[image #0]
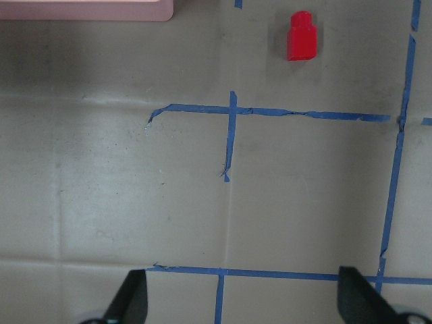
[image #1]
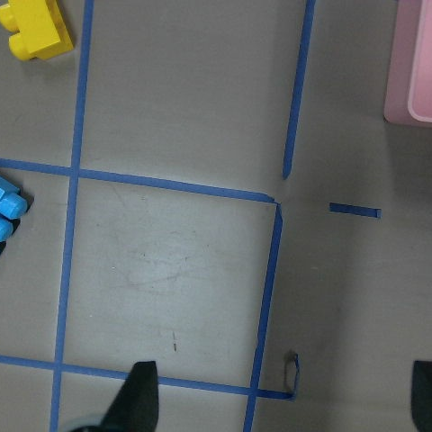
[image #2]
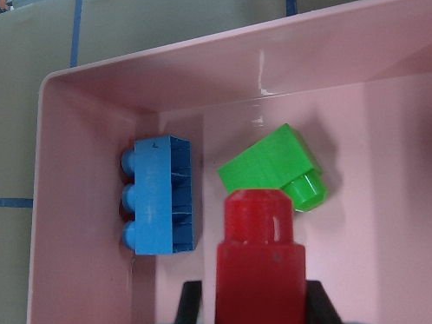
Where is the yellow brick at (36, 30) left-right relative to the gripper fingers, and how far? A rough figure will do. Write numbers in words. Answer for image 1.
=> Left: twenty-four centimetres
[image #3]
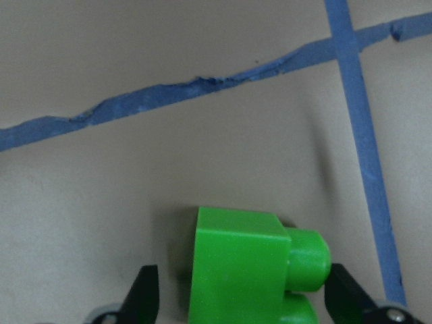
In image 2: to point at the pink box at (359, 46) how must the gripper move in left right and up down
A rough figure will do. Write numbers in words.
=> Right: seven centimetres, up: twelve centimetres
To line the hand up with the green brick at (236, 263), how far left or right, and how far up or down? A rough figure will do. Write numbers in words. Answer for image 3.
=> Left: zero centimetres, up: two centimetres
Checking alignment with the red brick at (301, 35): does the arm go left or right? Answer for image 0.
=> Right
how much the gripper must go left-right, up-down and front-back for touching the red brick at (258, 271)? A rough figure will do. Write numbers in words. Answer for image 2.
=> Right: zero centimetres, up: two centimetres, back: two centimetres
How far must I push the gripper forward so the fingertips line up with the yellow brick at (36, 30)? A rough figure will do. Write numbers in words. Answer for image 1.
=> Thirty centimetres
